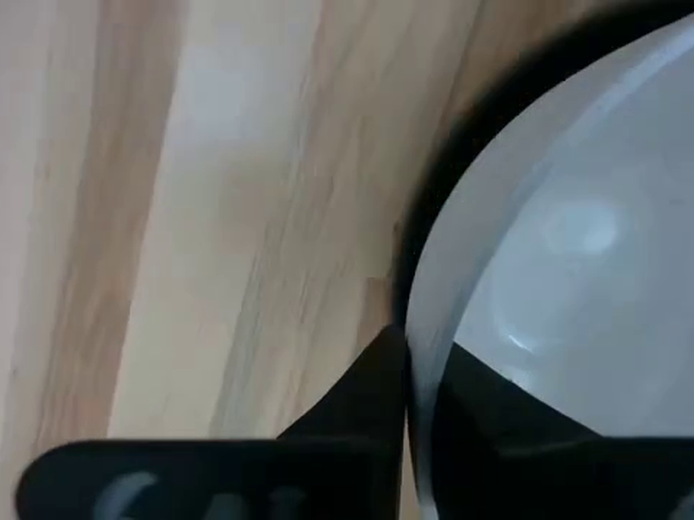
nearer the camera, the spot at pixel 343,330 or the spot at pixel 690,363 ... The spot at pixel 690,363
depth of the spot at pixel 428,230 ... 19.0 cm
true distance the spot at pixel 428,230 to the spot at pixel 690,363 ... 9.9 cm
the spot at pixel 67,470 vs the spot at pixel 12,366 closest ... The spot at pixel 67,470
